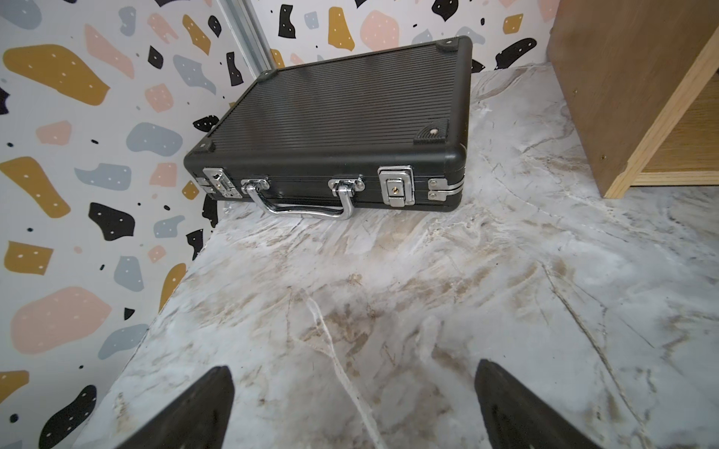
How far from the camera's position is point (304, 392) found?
0.17 m

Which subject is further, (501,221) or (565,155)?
(565,155)

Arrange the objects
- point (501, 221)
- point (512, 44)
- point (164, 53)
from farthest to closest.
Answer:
1. point (512, 44)
2. point (164, 53)
3. point (501, 221)

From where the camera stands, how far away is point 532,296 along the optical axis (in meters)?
0.17

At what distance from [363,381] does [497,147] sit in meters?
0.25

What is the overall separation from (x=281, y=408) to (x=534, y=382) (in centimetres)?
15.9

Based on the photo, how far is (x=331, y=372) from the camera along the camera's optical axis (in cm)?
17.4

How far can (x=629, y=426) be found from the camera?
0.417 feet

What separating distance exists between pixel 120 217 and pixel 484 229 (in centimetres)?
38.2

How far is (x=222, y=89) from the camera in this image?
1.338ft

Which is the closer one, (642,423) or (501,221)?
(642,423)

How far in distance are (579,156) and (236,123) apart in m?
0.36

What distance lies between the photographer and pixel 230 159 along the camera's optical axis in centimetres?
26.2

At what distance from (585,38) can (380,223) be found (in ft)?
0.80

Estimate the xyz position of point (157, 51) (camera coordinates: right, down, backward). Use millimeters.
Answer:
(-256, -205, -324)

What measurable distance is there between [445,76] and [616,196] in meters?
0.17

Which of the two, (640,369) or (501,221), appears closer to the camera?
(640,369)

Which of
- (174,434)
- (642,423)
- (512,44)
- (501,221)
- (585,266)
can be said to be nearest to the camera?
(174,434)

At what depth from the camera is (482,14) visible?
34.7 centimetres

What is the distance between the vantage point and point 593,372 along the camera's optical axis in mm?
143

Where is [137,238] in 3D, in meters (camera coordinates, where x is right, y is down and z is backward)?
(-0.266, 0.016, -0.298)

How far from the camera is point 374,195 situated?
0.24 meters

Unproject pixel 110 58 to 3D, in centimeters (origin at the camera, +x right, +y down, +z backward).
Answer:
(-27.4, -17.1, -27.9)
